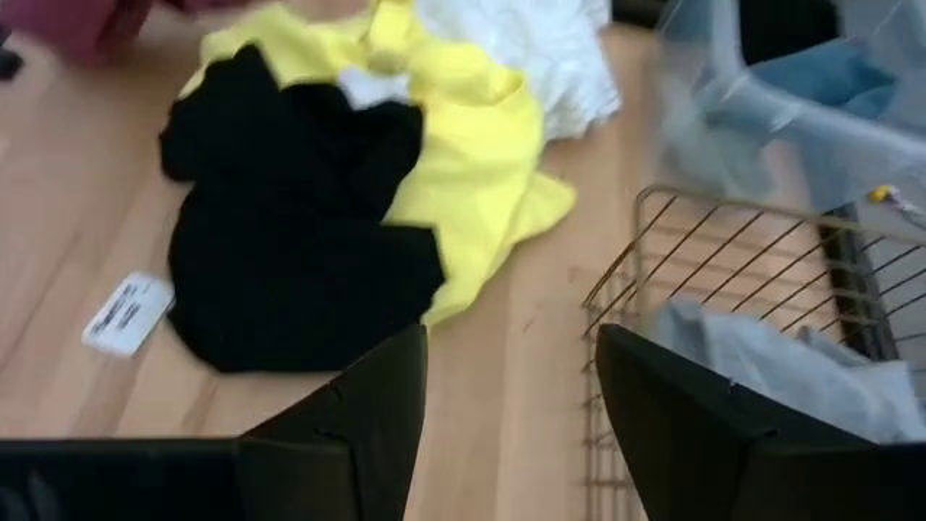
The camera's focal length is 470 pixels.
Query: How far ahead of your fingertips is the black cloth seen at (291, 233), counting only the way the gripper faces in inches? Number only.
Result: 5.7
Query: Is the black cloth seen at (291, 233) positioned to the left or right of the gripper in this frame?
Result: left
